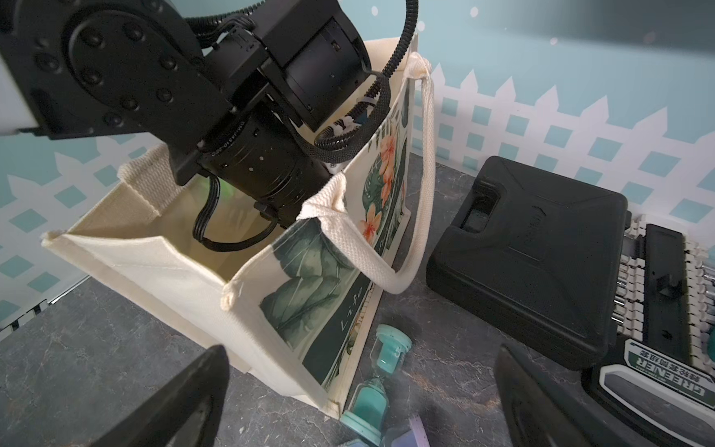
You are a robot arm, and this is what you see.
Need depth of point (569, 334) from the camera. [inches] 10.9 inches
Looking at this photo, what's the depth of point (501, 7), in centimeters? 36.5 centimeters
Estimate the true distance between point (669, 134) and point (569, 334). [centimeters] 28.4 centimeters
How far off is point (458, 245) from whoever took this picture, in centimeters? 34.6 centimeters
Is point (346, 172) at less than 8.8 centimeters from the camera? no
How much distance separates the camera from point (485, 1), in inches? 14.7 inches
